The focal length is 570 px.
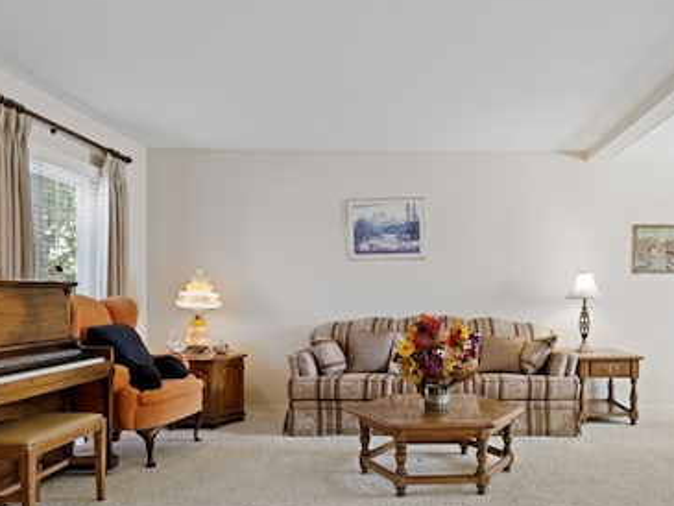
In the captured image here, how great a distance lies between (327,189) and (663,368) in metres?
3.78

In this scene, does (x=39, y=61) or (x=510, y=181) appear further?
(x=510, y=181)

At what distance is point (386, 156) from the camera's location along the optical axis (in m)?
5.77

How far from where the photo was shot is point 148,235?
19.8 ft

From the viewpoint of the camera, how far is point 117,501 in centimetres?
321

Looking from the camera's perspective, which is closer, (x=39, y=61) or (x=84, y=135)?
(x=39, y=61)

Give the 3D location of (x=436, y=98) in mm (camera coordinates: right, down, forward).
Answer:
(746, -1118, 4214)

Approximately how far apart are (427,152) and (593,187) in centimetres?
169

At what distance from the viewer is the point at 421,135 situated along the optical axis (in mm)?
5199

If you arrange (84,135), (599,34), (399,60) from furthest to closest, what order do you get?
(84,135)
(399,60)
(599,34)

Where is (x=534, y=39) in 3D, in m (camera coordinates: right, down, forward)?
(1.11, -1.19, 3.16)

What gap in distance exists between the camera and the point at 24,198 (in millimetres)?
4086

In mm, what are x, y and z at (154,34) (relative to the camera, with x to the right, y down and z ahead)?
(-964, -1182, 3463)

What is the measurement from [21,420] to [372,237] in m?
3.38

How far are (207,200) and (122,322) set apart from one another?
5.60ft

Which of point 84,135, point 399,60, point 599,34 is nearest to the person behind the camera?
point 599,34

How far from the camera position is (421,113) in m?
4.57

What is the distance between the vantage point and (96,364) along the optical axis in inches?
144

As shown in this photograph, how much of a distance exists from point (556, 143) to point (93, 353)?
13.7ft

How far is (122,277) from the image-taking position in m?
5.26

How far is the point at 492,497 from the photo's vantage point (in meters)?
2.92

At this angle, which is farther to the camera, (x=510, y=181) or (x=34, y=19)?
(x=510, y=181)

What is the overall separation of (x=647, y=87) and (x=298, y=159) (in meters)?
3.29
